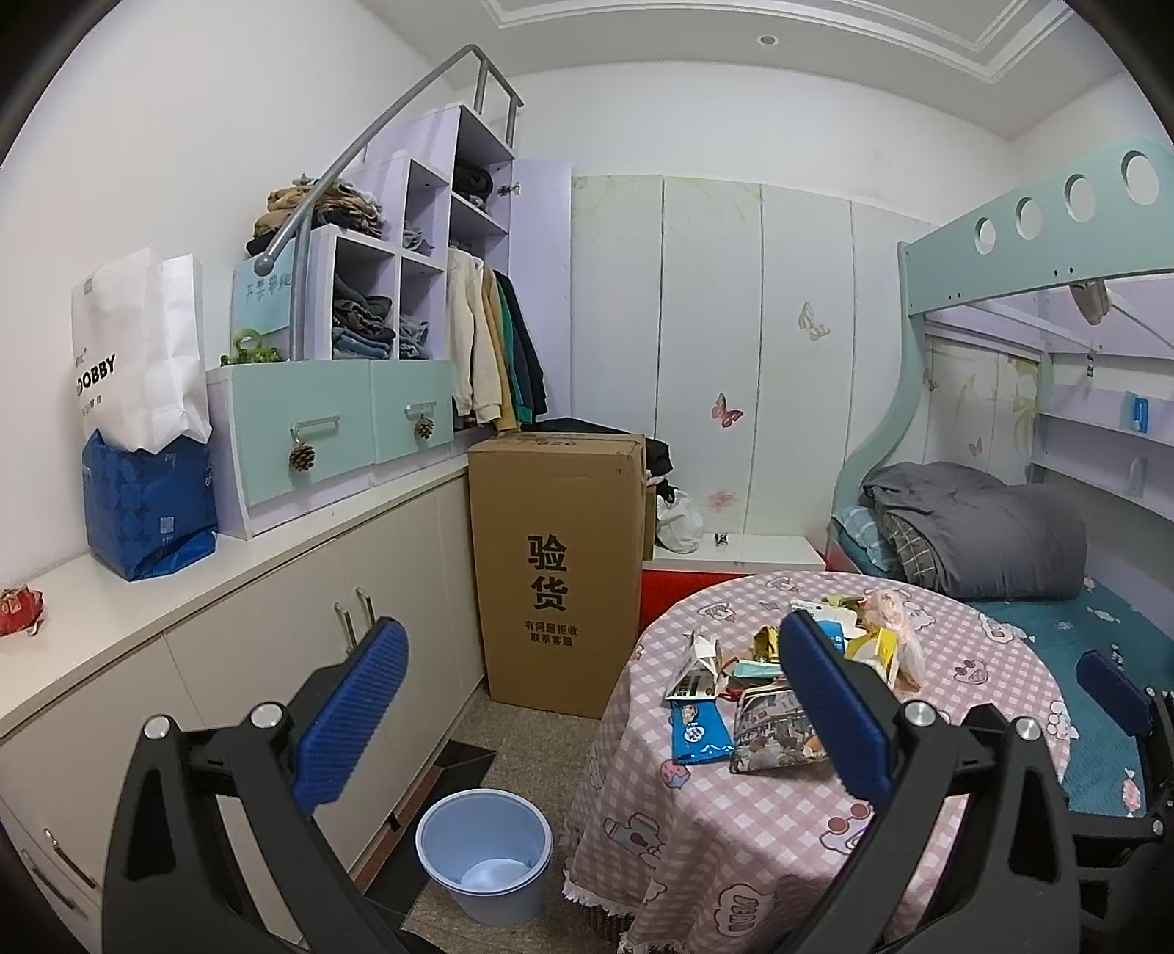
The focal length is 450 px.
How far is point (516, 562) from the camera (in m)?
1.192
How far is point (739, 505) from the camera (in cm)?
175.7
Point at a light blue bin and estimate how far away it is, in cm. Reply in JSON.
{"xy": [483, 842], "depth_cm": 72.4}
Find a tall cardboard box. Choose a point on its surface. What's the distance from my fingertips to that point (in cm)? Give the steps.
Where the fingertips would meet: at (589, 608), depth ≈ 13.1 cm
Tall cardboard box: at (556, 505), depth ≈ 112.7 cm
Ahead = object depth − fingertip depth = 112.7 − 13.1 = 99.6 cm
Right of the fingertips ≈ -8.4 cm
Down from the fingertips ≈ 0.2 cm
Distance = √(ahead² + right² + down²) = √(99.6² + (-8.4)² + 0.2²) = 100.0 cm
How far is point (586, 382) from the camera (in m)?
1.743
